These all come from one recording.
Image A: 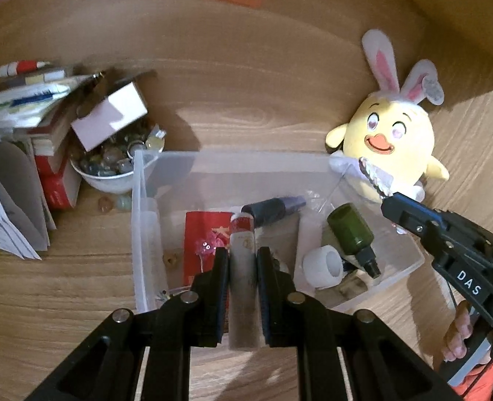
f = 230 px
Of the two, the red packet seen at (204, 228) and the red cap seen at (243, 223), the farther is the red packet.
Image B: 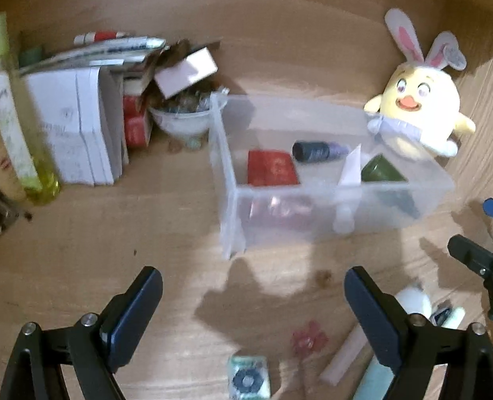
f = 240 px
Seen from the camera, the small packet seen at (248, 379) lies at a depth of 12.3 centimeters.
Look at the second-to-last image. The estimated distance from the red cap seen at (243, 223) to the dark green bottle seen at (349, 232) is 15.7 centimeters.
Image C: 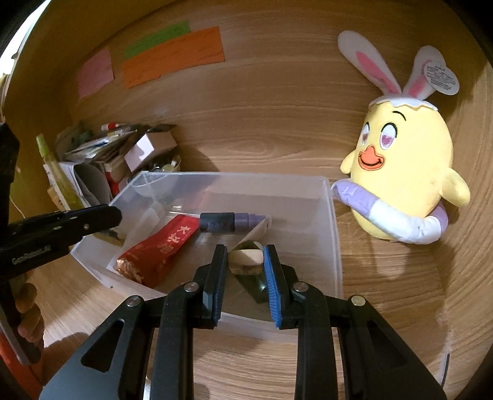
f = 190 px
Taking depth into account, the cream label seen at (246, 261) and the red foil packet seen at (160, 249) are 14.5 centimeters apart.
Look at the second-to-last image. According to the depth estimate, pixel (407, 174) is 27.9 centimeters from the camera.
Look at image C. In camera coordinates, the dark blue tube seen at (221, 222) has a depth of 23.1 centimeters.
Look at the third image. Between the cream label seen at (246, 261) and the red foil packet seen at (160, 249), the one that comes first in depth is the cream label.
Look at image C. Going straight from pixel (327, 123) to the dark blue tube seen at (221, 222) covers 21.5 centimeters.
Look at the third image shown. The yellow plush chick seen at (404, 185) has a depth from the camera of 13.2 centimeters.
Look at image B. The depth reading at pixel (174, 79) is 25.7 centimeters.
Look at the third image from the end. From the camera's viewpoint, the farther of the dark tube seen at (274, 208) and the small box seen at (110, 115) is the dark tube.
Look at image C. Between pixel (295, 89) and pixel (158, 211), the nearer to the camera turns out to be pixel (295, 89).
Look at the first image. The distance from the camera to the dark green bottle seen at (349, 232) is 23.8 centimeters.
